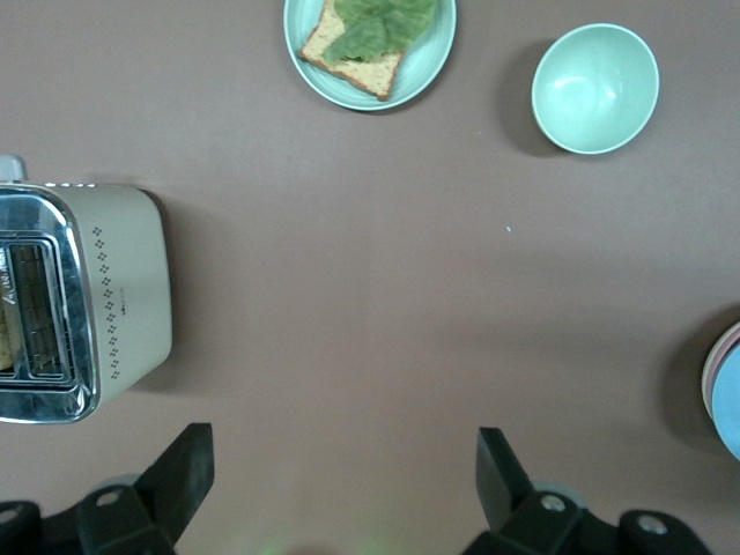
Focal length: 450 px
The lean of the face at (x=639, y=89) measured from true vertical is 35°.
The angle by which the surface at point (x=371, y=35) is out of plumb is 86°.
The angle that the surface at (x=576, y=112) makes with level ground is 3°.
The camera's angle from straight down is 11°.
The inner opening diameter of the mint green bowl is 12.3 cm.
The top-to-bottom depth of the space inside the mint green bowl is 4.1 cm.
